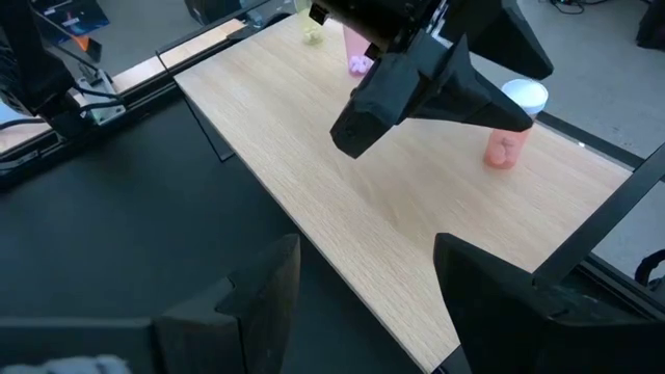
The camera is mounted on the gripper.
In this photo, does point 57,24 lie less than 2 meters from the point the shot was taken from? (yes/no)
no
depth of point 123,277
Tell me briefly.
Estimated at 0.402 meters.
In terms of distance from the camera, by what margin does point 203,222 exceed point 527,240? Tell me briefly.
by 0.228 meters
